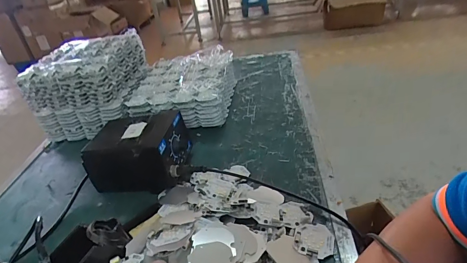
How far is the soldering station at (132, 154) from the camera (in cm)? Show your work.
Edge pixels: (80, 152), (190, 152)
Physical size ≈ 18.6 cm
Apparent size = 190 - 80 = 110 px
Focal length ≈ 320 px
Depth = focal length × physical size / apparent size = 320 × 18.6 / 110 = 54.1 cm
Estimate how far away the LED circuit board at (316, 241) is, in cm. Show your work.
Edge pixels: (294, 241), (334, 241)
Physical size ≈ 5.0 cm
Apparent size = 334 - 294 = 40 px
Depth = focal length × physical size / apparent size = 320 × 5.0 / 40 = 40.0 cm
